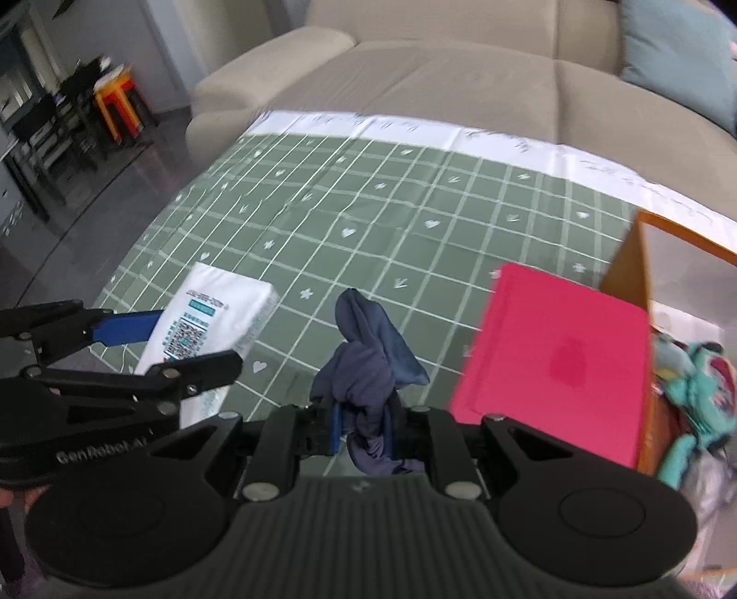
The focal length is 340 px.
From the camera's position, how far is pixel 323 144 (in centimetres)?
54.7

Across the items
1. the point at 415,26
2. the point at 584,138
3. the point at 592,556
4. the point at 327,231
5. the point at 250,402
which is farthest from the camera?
the point at 415,26

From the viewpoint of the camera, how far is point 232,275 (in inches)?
6.68

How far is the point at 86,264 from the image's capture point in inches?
50.85

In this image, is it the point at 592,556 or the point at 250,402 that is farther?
the point at 250,402

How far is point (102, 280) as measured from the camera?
46.38 inches

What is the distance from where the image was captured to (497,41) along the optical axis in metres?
0.796

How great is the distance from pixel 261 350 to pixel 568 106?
74.1 centimetres

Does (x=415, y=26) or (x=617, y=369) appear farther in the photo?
(x=415, y=26)

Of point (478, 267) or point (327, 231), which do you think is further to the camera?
point (327, 231)

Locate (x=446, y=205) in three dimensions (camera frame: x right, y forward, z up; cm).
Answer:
(10.6, 41.5, 13.3)

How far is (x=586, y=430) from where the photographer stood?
0.149 meters

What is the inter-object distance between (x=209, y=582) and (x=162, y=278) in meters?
0.496

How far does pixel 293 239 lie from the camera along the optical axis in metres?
0.426

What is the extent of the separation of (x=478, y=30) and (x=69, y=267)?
211.5 cm

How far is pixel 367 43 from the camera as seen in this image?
95.4cm

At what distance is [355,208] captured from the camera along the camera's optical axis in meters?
0.438

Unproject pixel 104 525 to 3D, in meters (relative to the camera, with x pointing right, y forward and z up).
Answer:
(-0.044, 0.037, -0.036)

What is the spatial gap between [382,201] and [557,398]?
34.3 cm

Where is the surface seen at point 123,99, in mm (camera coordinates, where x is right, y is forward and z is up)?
(-1714, 1673, 1507)

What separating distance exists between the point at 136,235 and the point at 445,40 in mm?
1454

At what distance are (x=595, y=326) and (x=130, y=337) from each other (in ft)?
0.891

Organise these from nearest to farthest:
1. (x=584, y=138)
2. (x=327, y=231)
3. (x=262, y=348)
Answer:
(x=262, y=348) < (x=327, y=231) < (x=584, y=138)
